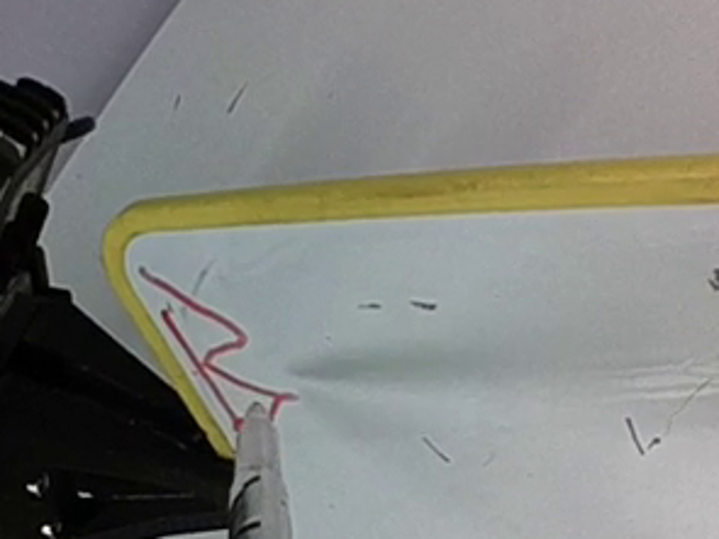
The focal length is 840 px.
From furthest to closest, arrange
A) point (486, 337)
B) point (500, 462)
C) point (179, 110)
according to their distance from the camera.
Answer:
point (179, 110), point (500, 462), point (486, 337)

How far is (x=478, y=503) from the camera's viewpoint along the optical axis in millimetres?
178

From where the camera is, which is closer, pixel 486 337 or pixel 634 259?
pixel 634 259

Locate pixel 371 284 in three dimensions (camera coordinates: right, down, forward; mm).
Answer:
(2, 3, 149)

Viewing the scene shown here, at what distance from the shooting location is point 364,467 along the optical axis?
0.19m

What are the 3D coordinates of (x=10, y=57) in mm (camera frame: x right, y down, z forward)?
(-272, -170, 609)

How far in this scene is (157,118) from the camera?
607mm

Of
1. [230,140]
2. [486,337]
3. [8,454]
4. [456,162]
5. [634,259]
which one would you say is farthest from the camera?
[230,140]

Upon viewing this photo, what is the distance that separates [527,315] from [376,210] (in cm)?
3.0

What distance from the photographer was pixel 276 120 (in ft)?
1.73

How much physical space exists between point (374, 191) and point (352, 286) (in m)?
0.02

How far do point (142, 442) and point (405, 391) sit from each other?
0.09 m

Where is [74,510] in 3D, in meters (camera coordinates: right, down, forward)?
(-0.081, 0.070, 0.225)

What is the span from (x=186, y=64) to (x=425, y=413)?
1.691 feet

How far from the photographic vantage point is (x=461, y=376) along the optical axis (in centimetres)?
15.3

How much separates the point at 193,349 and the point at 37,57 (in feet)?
1.72

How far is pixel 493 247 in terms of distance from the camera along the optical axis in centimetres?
13.0

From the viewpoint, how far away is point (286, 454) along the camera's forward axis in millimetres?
203

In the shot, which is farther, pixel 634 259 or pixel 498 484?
pixel 498 484

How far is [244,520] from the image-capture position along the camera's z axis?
133 millimetres

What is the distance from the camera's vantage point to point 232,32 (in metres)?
0.61

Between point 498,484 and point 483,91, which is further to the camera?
point 483,91
